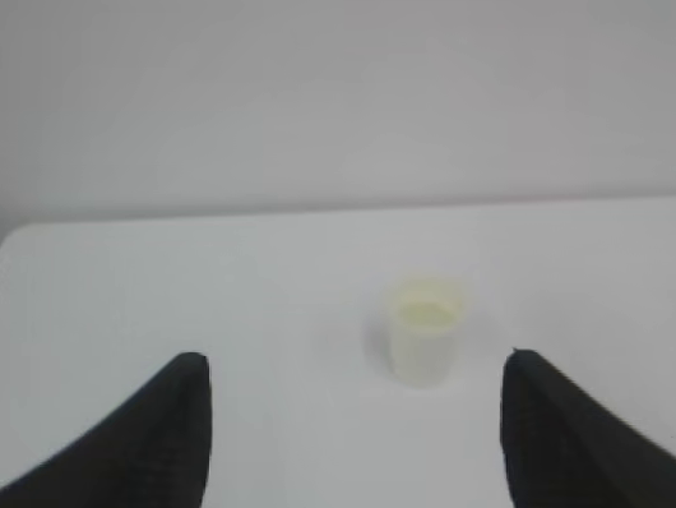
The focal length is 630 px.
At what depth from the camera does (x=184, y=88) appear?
0.646 meters

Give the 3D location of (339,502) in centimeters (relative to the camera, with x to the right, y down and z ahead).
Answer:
(0.1, 17.2, 44.4)

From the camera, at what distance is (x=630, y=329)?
0.580 meters

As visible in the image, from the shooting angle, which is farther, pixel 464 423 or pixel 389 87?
pixel 389 87

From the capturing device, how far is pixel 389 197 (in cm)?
75.5

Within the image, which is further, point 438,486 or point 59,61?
point 59,61

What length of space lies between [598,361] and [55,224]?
1.913 ft

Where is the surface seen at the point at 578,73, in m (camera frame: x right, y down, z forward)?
(0.257, -0.193, 0.666)

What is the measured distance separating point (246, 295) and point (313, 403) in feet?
0.497

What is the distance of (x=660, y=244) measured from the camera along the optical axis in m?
0.680

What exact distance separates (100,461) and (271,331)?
0.499 meters

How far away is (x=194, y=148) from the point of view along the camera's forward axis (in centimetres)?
69.6

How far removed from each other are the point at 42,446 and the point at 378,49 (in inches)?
18.20

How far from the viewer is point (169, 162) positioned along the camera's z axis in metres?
0.705

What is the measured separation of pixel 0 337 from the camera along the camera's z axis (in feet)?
1.877

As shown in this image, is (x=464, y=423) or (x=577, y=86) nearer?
(x=464, y=423)

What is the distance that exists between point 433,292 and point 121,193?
0.392 m

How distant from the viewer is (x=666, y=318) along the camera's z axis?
0.588 metres

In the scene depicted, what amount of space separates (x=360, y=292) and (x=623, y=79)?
0.370 metres

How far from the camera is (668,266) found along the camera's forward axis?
650 millimetres

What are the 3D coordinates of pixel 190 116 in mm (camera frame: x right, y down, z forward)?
(-157, -147, 669)
